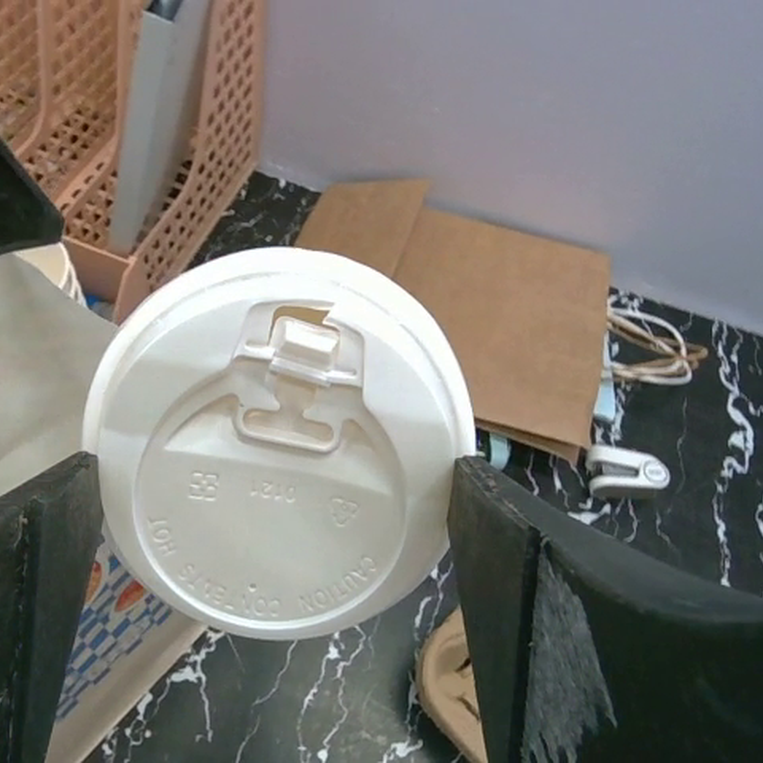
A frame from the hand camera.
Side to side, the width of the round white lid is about 78 millimeters.
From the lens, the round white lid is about 143 millimeters away.
